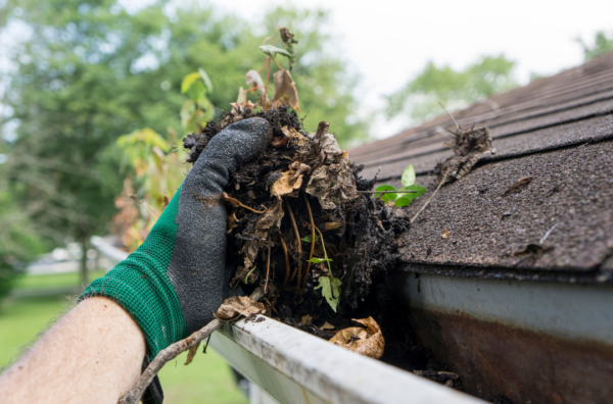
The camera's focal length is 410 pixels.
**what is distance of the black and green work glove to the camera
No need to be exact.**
about 27 centimetres

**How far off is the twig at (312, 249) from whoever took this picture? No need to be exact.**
about 26 centimetres

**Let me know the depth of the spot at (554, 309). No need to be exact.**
about 18 centimetres

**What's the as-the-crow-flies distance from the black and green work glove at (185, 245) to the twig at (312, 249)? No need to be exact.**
about 8 centimetres

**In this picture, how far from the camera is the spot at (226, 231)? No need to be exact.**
about 28 centimetres

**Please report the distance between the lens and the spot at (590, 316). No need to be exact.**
about 17 centimetres

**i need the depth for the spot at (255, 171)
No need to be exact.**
about 28 centimetres

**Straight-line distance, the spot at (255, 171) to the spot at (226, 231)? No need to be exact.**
about 4 centimetres

